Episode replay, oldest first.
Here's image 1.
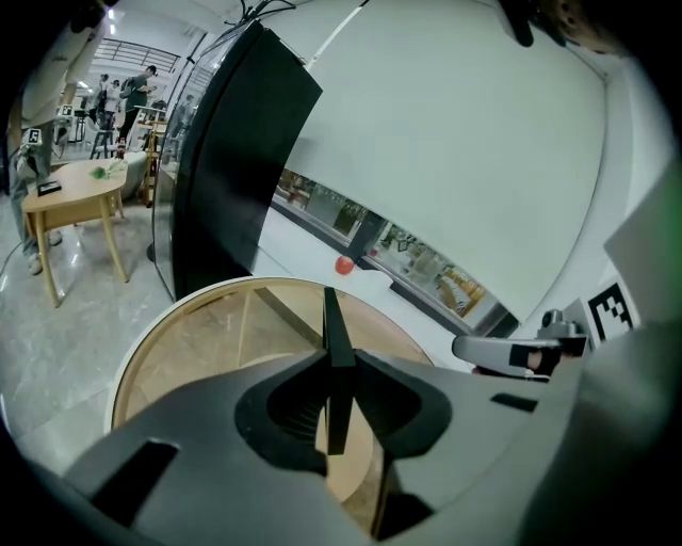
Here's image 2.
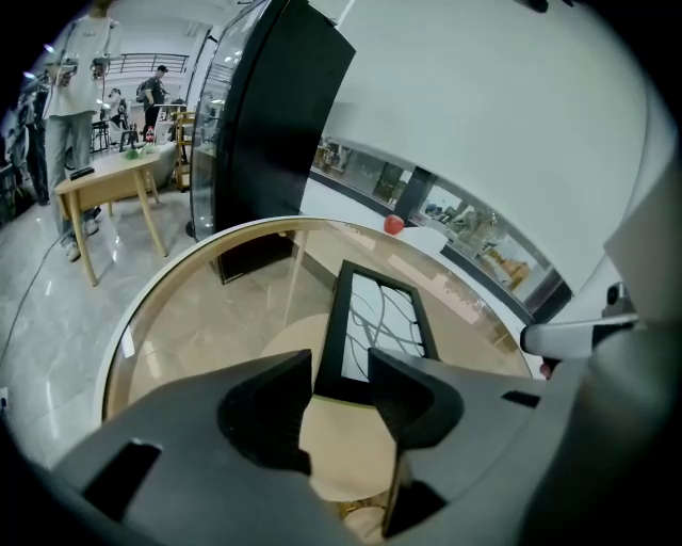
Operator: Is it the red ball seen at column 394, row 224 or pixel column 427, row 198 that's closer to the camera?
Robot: From the camera's viewpoint, the closer of the red ball seen at column 394, row 224 and pixel column 427, row 198 is the red ball seen at column 394, row 224.
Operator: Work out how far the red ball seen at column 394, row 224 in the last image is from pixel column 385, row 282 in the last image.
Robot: Measured in 3D, the distance from the red ball seen at column 394, row 224 in the last image to pixel column 385, row 282 in the last image is 471 millimetres.
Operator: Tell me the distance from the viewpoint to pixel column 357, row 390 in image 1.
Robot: Pixel column 357, row 390 in image 1 has a depth from the camera of 95 millimetres.
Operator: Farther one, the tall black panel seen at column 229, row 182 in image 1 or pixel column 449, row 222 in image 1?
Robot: When the tall black panel seen at column 229, row 182 in image 1 and pixel column 449, row 222 in image 1 are compared by camera distance, the farther is pixel column 449, row 222 in image 1.
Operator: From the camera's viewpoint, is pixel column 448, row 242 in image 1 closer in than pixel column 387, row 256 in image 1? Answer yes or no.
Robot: Yes.
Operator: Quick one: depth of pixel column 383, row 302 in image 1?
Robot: The depth of pixel column 383, row 302 in image 1 is 684 millimetres.
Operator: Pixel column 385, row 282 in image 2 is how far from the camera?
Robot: The z-distance from the camera to pixel column 385, row 282 in image 2 is 199 millimetres.
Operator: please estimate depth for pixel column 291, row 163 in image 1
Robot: From where the picture was taken, pixel column 291, row 163 in image 1 is about 781 millimetres away.
